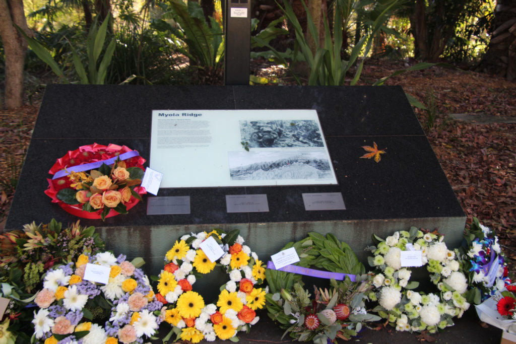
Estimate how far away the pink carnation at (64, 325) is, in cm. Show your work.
Endpoints: (51, 328), (73, 328)
Actual size ≈ 10.3 cm
Size in pixels = 73 - 51 = 22 px
Focal length ≈ 420 px
Depth = focal length * actual size / size in pixels = 420 * 10.3 / 22 = 196.6 cm
